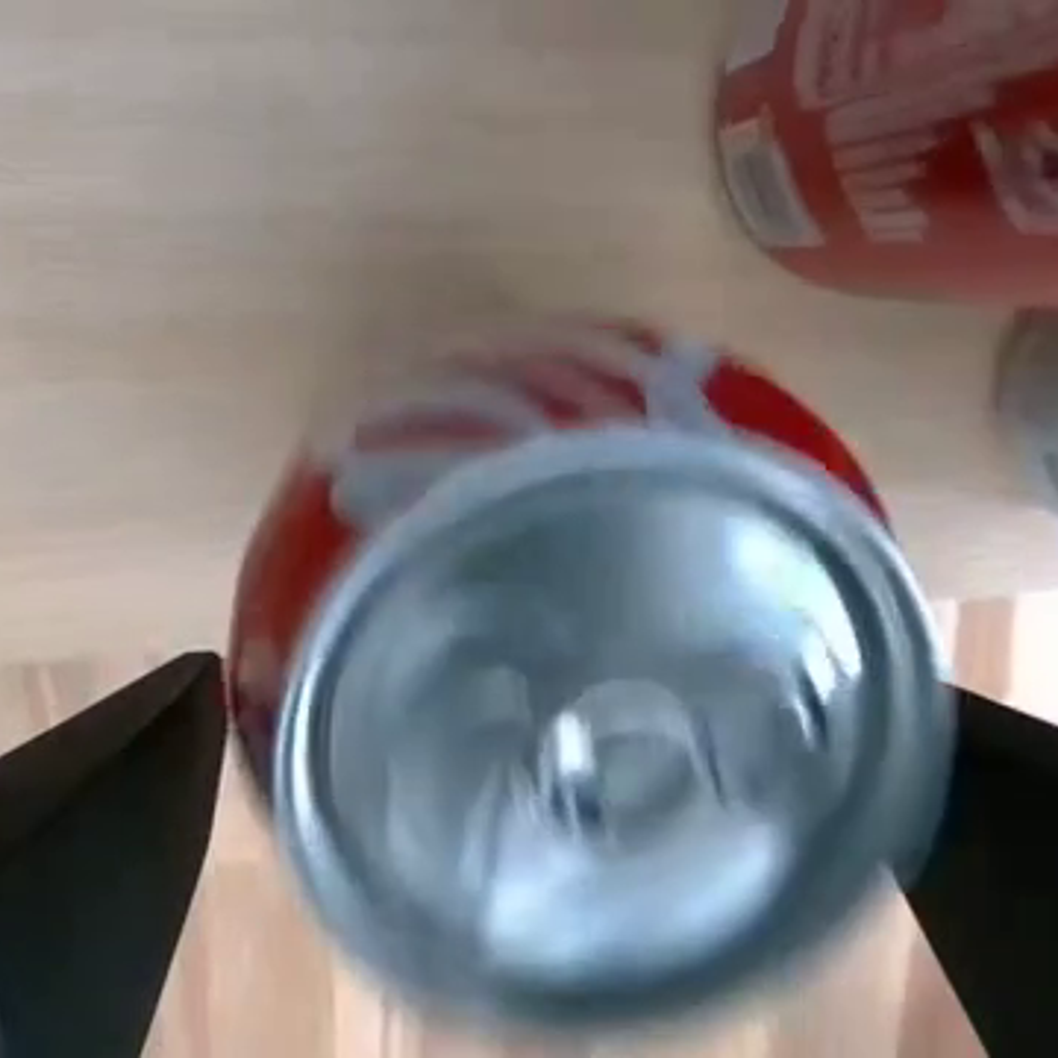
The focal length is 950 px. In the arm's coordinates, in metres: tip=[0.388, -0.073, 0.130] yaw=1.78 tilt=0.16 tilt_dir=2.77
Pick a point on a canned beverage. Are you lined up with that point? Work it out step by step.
Canned beverage: pixel (583, 692)
Spot straight below the gripper: (558, 690)
Gap right in the picture ≈ -0.003 m
Gap up in the picture ≈ 0.011 m
Picture right, in the arm's axes = (cos(yaw), sin(yaw)) = (cos(1.78), sin(1.78)) = (-0.208, 0.978)
Picture up, in the arm's axes = (-sin(yaw), cos(yaw)) = (-0.978, -0.208)
Move = gap right * picture right + gap up * picture up = -0.003 * (-0.208, 0.978) + 0.011 * (-0.978, -0.208) = (-0.010, -0.005) m
Target = tip + move = (0.388, -0.073) + (-0.010, -0.005) = (0.378, -0.078) m
Length of the move = sqrt((-0.010)^2 + (-0.005)^2) = 0.011 m
Lined up (within 0.02 m)? 0.011 < 0.02, so yes
